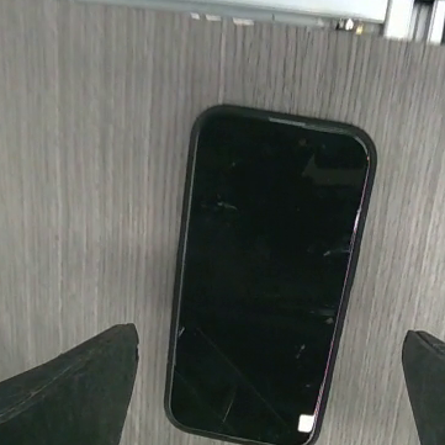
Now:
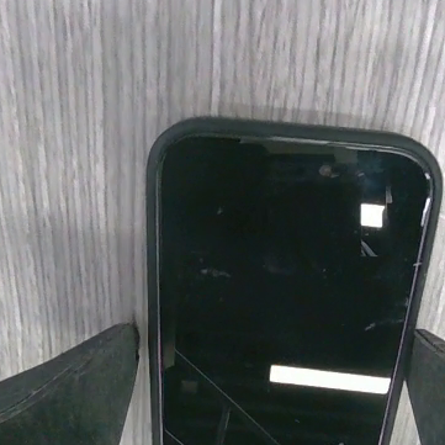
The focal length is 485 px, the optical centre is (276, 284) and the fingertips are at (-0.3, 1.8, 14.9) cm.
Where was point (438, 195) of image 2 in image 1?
[374, 164]
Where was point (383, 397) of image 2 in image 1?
[334, 309]
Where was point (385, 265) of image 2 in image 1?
[338, 209]
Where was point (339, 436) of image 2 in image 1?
[302, 340]
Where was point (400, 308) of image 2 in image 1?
[347, 241]
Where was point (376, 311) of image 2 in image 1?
[331, 243]
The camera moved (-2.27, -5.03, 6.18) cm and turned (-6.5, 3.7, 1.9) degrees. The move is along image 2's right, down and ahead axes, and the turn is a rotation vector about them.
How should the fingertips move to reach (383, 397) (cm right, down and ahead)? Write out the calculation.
Same point in image 1: (334, 309)
Lens distortion: small
Corrected for the turn = (334, 309) rotated by (6.5, -3.7, -1.9) degrees = (302, 253)
Disparity in y = 253 - 397 = -144 px
Pixels from centre = 253 - 284 = -31 px
Depth = (focal length * move down - pixels from centre * move ahead) / disparity = (485 * (-5.03) - (-31) * 6.18) / (-144) = (-2439.55 - (-191.58)) / (-144) = -2247.97 / (-144) = 15.6 cm
Right of the camera = (x - centre x) * depth / focal length = (383 - 276) * 15.6 / 485 = 3.4 cm
Down from the camera = (y - centre y) * depth / focal length = (397 - 284) * 15.6 / 485 = 3.6 cm
From the fingertips = (right, down, depth) - fingertips = (3.4, 3.6, 15.6) - (-0.3, 1.8, 14.9) = (3.7, 1.8, 0.7) cm
Would the fingertips close on that exact spot? maybe
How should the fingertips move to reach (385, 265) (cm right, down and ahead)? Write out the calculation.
Same point in image 1: (338, 209)
Lens distortion: small
Corrected for the turn = (338, 209) rotated by (6.5, -3.7, -1.9) degrees = (304, 150)
Disparity in y = 150 - 265 = -115 px
Pixels from centre = 150 - 284 = -134 px
Depth = (focal length * move down - pixels from centre * move ahead) / disparity = (485 * (-5.03) - (-134) * 6.18) / (-115) = (-2439.55 - (-828.12)) / (-115) = -1611.43 / (-115) = 14.0 cm
Right of the camera = (x - centre x) * depth / focal length = (385 - 276) * 14.0 / 485 = 3.1 cm
Down from the camera = (y - centre y) * depth / focal length = (265 - 284) * 14.0 / 485 = -0.5 cm
From the fingertips = (right, down, depth) - fingertips = (3.1, -0.5, 14.0) - (-0.3, 1.8, 14.9) = (3.4, -2.3, -0.9) cm
Would the fingertips close on that exact spot? no
